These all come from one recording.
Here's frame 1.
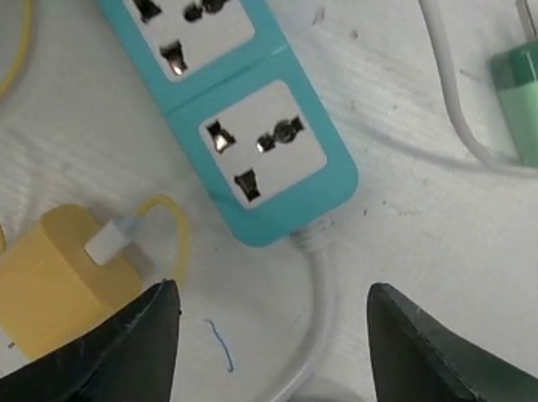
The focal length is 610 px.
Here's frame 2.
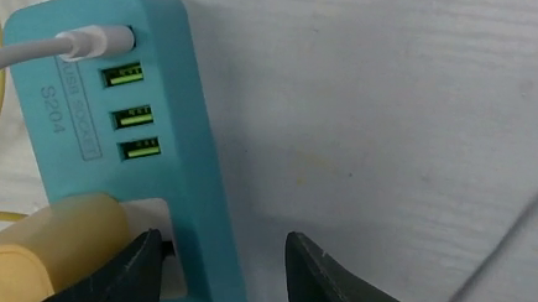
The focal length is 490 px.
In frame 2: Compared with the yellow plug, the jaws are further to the right in the image.
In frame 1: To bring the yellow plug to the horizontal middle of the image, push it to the right.
